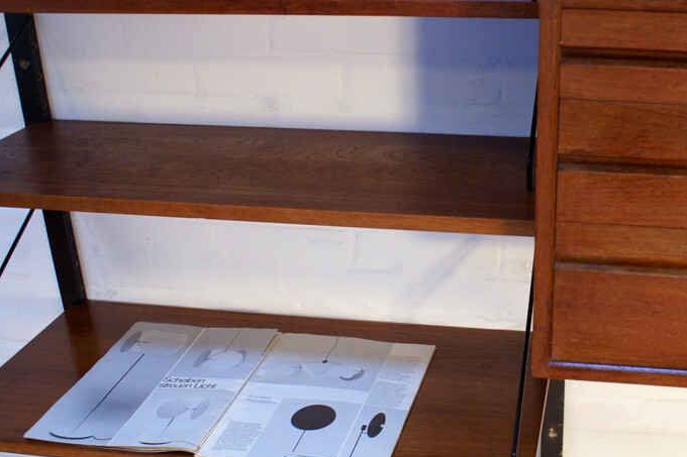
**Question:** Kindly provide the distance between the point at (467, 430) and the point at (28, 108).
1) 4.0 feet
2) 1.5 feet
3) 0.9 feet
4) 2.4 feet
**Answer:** 4

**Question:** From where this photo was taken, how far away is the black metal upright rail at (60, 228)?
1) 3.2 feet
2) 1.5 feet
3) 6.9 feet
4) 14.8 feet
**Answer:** 3

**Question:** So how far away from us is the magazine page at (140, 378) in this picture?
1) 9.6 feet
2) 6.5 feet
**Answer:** 2

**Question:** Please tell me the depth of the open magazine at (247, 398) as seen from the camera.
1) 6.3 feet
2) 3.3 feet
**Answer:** 1

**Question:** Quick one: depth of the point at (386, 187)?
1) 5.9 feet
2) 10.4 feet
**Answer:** 1

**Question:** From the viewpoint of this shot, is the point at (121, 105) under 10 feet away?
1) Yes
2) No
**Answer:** 1

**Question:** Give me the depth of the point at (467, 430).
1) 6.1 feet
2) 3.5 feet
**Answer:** 1

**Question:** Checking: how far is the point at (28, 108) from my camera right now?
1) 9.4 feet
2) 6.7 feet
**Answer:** 2

